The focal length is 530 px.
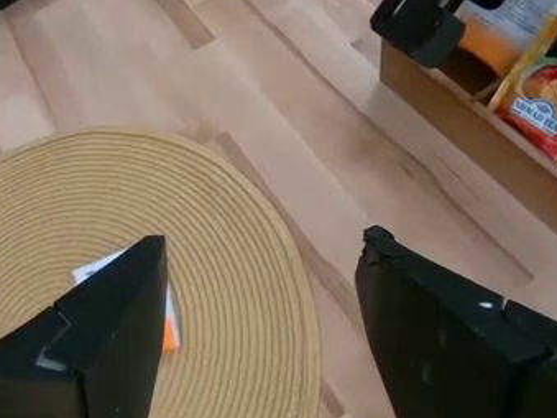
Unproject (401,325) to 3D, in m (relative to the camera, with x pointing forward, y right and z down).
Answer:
(0.090, 0.019, 0.018)

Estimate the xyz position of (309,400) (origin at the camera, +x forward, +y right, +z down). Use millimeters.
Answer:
(332, 18, 114)

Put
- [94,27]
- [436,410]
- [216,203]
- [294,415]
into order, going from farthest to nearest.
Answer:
1. [94,27]
2. [216,203]
3. [294,415]
4. [436,410]

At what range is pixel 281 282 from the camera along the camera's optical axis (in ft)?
1.21

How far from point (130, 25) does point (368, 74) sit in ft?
0.78

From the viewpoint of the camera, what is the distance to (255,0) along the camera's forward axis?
0.50 meters

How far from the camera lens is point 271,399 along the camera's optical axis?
0.33 meters

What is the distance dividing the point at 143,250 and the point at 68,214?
0.35 metres

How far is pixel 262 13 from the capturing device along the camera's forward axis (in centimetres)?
48.9

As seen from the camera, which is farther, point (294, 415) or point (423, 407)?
point (294, 415)

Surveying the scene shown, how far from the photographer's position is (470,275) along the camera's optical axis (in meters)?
0.36

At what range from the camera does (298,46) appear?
0.46 metres

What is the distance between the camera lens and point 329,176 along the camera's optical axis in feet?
1.32

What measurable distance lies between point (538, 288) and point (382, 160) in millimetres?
130

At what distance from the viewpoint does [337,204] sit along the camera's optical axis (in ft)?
1.29

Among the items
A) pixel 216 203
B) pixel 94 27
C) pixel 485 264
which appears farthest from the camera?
pixel 94 27

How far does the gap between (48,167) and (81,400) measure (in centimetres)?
41.9

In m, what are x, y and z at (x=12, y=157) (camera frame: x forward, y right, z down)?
(0.448, -0.235, -0.045)

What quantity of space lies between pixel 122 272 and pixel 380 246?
1.81 inches

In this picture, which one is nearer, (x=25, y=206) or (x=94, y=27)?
(x=25, y=206)

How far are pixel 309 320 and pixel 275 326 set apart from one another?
0.02m

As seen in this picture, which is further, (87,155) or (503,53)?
(87,155)

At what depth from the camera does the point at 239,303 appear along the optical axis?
1.195 ft
